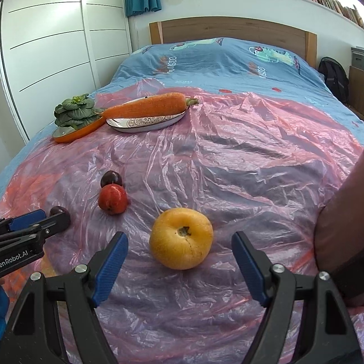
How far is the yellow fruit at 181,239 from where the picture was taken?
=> 12.3 centimeters.
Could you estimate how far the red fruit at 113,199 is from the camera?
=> 16.7 centimeters.
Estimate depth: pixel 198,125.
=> 28.5 centimeters.
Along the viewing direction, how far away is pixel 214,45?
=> 79.3 centimeters.
